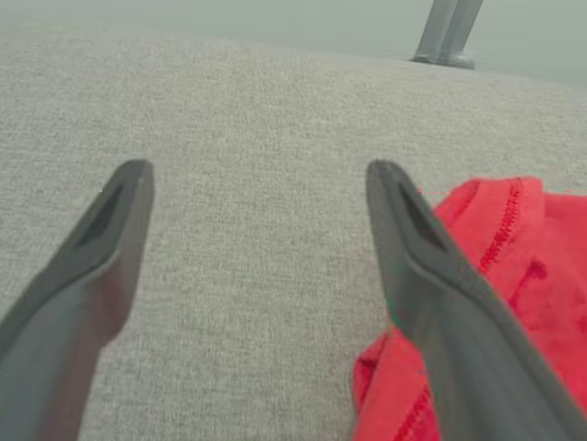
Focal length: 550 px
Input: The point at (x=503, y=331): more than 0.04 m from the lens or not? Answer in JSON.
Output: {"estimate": true}
